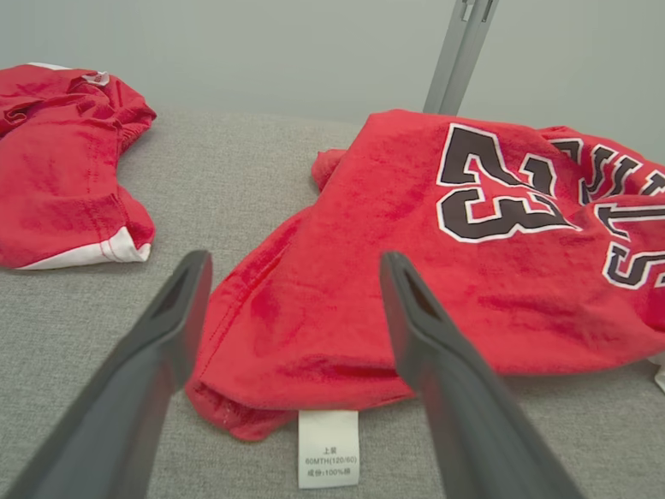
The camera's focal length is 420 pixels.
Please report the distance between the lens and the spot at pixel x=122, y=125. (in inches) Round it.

12

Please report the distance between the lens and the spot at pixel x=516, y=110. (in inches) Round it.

27

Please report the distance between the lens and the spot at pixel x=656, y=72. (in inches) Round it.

26

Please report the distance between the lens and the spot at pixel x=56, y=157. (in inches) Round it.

10

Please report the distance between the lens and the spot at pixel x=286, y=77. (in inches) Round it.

26

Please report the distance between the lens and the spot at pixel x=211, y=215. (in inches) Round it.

11

